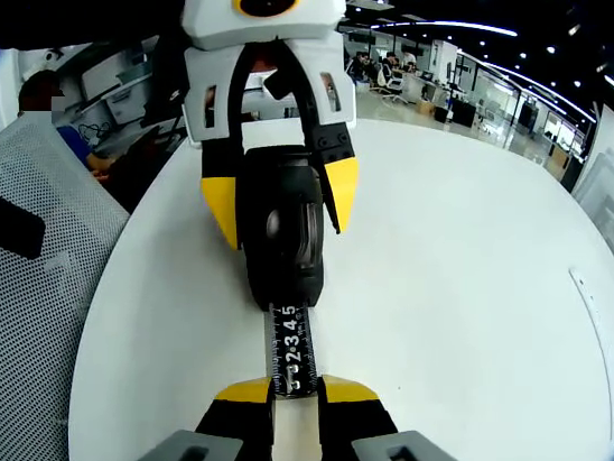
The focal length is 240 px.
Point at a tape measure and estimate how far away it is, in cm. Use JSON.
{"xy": [292, 349], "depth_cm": 12.5}
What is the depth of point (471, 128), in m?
2.920
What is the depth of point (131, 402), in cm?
11.2
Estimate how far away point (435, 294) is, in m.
0.157
